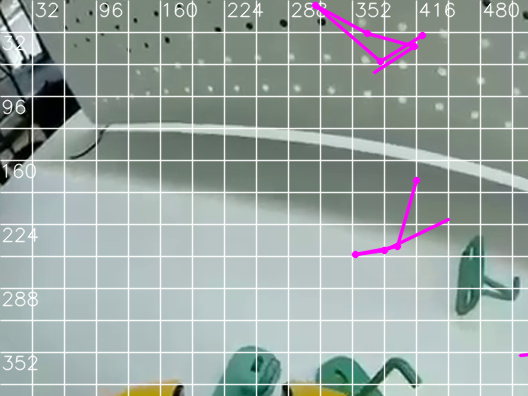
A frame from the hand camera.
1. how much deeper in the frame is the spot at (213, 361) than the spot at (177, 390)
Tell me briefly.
Depth difference is 5.6 centimeters.
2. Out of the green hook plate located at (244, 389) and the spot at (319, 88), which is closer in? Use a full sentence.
The nearer one is the green hook plate located at (244, 389).
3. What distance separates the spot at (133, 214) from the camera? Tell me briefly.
That's 23.6 centimeters.
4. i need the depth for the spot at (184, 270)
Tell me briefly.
Its depth is about 18.7 centimeters.
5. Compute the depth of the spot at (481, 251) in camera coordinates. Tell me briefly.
The spot at (481, 251) sits about 13.1 centimeters away.
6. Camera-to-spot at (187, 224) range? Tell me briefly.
Around 21.5 centimeters.
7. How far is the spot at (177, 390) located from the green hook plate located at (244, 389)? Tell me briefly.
It's about 4.7 centimeters.
